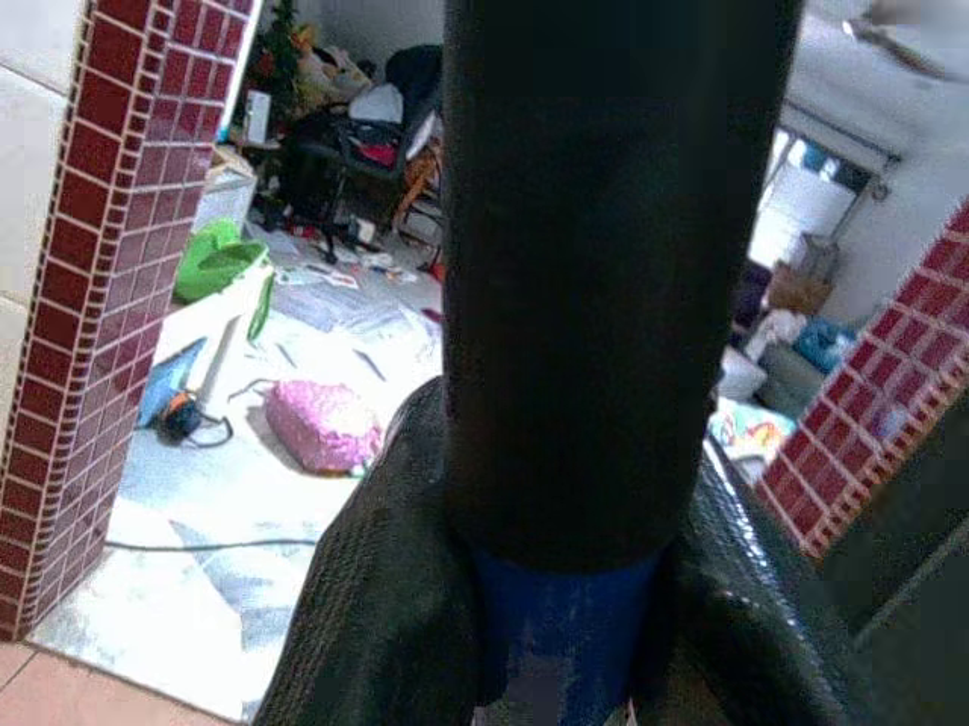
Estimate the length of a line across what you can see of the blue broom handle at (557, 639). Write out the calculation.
True size ≈ 1.6 cm
Edge pixels: (486, 637), (635, 643)
Size in the image = √((635 − 486)² + (643 − 637)²) = 149 px
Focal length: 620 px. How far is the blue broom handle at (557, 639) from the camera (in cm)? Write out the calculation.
Depth = focal length × true size / size in the image = 620 × 1.6 / 149 = 6.7 cm
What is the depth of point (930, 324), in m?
0.712
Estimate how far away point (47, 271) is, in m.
0.631
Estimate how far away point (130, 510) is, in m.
1.096
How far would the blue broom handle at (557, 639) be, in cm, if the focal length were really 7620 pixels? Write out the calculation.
Depth = focal length × true size / size in the image = 7620 × 1.6 / 149 = 81.8 cm
